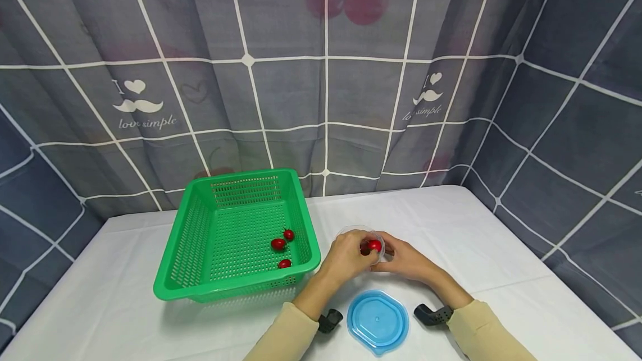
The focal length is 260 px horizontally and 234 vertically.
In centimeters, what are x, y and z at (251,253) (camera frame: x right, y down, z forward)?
(-15.6, 18.1, 58.8)

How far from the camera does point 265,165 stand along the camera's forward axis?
26.93 inches

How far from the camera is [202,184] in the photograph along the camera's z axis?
0.655 m

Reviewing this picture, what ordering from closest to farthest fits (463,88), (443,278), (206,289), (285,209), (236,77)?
(206,289)
(443,278)
(236,77)
(463,88)
(285,209)

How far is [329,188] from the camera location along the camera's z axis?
758 millimetres

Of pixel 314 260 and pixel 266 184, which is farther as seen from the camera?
pixel 266 184

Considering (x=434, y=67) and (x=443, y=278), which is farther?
(x=434, y=67)

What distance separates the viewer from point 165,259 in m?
0.461

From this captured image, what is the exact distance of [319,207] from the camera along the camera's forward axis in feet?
2.338

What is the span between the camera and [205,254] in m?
0.574

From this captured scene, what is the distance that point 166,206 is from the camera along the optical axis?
0.726 m

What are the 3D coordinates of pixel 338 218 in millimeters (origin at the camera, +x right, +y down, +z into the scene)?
(45, 110, 682)

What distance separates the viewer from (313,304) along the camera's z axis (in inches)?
15.26

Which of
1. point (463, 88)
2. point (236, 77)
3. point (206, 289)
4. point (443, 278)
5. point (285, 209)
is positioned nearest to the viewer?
point (206, 289)

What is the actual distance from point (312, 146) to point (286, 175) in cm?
10.8

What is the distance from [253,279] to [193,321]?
0.160 metres

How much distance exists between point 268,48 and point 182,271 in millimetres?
485

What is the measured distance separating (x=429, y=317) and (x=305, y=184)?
45.7 cm

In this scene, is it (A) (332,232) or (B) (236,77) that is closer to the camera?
(B) (236,77)

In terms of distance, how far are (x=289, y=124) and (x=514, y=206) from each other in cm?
57.5

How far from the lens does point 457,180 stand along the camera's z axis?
801 mm

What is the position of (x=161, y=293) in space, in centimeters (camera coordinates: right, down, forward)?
(-23.9, 18.7, 39.9)

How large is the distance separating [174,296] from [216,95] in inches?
16.25
